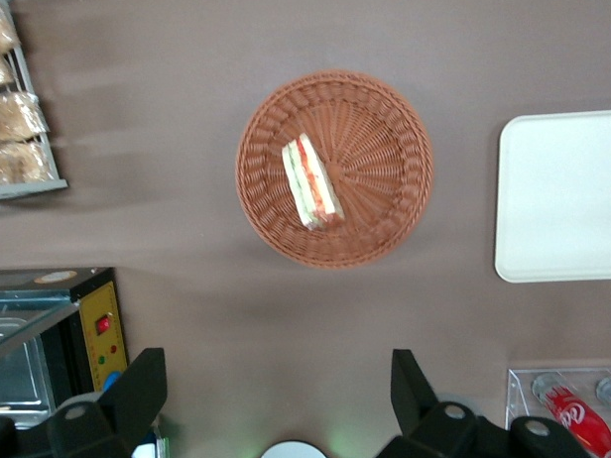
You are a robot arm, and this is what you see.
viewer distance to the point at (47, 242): 27.2 in
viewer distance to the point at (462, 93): 23.2 in
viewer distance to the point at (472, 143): 23.7 in
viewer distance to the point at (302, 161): 21.8 in
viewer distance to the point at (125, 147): 25.5 in
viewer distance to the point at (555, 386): 25.0 in
